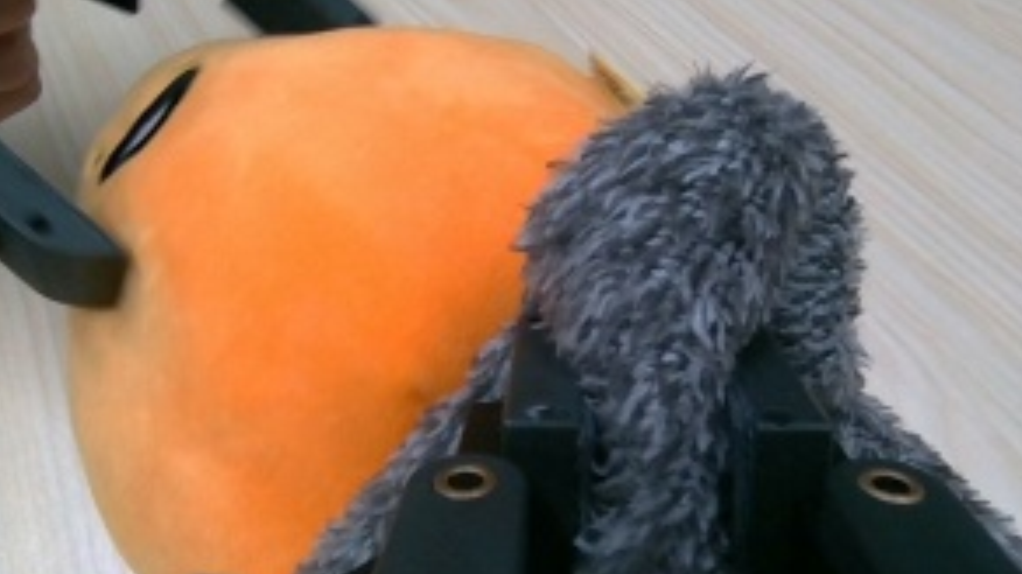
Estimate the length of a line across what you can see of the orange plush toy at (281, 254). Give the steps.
True size ~ 10.2 cm
Opposite edges: (92, 485), (461, 36)
Size in pixels = sqrt((461 - 92)**2 + (485 - 36)**2) = 581 px
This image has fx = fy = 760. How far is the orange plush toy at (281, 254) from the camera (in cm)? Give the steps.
Distance from the camera = focal length * true size / size in pixels = 760 * 10.2 / 581 = 13.3 cm
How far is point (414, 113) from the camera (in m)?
0.129
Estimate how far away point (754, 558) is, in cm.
7.4
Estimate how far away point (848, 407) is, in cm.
9.4
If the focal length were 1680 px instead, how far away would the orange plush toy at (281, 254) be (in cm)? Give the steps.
Distance from the camera = focal length * true size / size in pixels = 1680 * 10.2 / 581 = 29.5 cm
